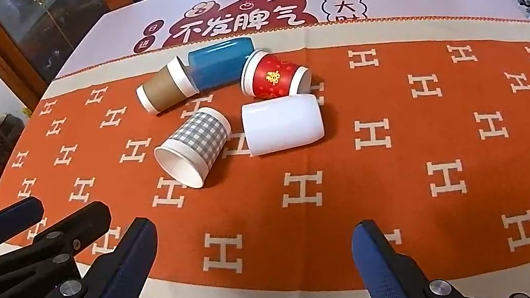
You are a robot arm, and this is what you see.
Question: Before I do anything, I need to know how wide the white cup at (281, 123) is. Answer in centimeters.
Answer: Looks like 6.4 cm.

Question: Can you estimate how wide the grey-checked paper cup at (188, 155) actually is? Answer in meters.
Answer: That'd be about 0.063 m.

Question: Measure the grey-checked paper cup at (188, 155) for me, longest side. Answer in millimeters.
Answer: About 109 mm.

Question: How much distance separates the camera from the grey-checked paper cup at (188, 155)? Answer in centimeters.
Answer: About 36.8 cm.

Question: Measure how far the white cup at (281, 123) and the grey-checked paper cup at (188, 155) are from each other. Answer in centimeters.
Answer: Around 11.8 cm, point to point.

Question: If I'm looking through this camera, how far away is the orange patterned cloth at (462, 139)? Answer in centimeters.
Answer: The depth is 34.5 cm.

